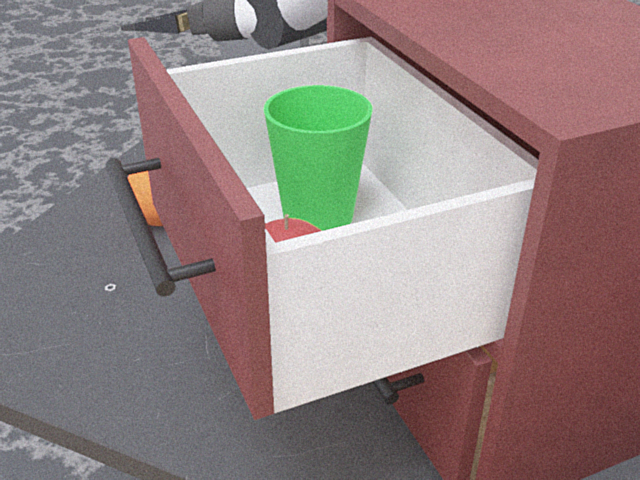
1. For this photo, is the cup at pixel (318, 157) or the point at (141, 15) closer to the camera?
The cup at pixel (318, 157).
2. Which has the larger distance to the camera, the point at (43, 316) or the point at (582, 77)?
The point at (43, 316).
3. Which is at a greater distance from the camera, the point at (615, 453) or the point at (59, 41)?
The point at (59, 41).
